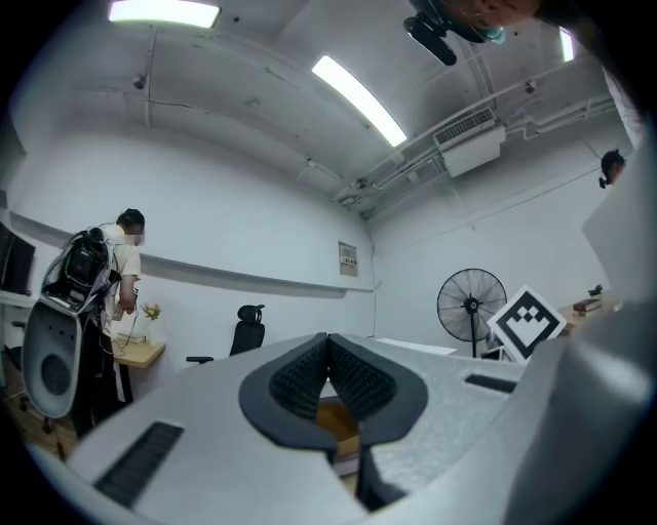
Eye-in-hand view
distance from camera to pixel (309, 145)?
6.2ft
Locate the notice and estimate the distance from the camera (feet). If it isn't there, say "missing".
(349, 258), 8.5ft
